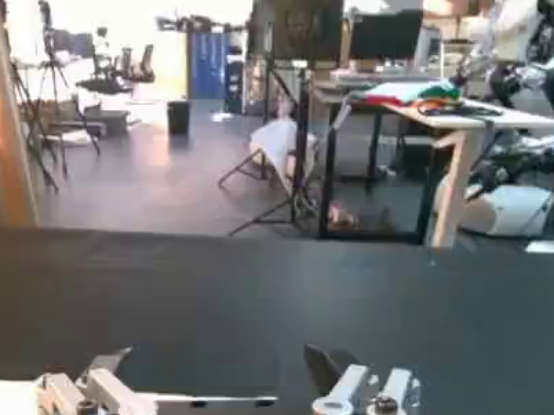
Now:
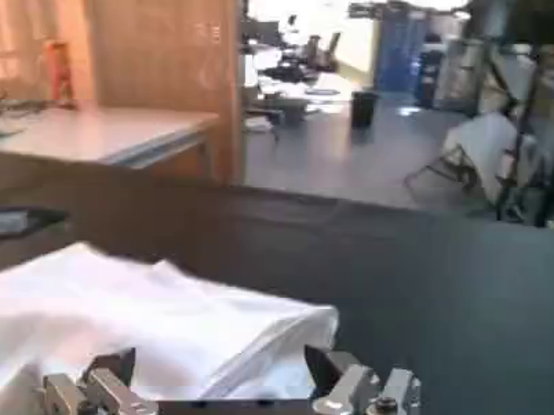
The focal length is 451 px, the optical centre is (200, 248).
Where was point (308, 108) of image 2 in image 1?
[128, 118]
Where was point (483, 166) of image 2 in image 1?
[278, 165]
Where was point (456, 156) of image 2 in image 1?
[259, 157]
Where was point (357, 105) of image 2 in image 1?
[172, 114]
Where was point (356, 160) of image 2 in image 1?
[176, 167]
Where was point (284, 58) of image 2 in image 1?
[99, 70]
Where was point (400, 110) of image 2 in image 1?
[214, 117]
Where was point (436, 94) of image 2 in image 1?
[242, 100]
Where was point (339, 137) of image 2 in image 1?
[160, 145]
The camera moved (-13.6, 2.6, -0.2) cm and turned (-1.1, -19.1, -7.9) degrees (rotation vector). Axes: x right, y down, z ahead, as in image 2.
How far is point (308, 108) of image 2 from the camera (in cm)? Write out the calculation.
Same point in image 1: (128, 118)
Lens distortion: small
Without the rotation = (128, 118) rotated by (1.1, 19.1, 7.9) degrees = (299, 109)
Parallax in x = 299 - 308 = -9 px, too small to triangulate
Depth ≈ 578.2 cm
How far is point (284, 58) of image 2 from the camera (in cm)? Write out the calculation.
Same point in image 1: (99, 70)
Lens distortion: small
Without the rotation = (99, 70) rotated by (1.1, 19.1, 7.9) degrees = (277, 60)
Parallax in x = 277 - 284 = -7 px, too small to triangulate
Depth ≈ 597.6 cm
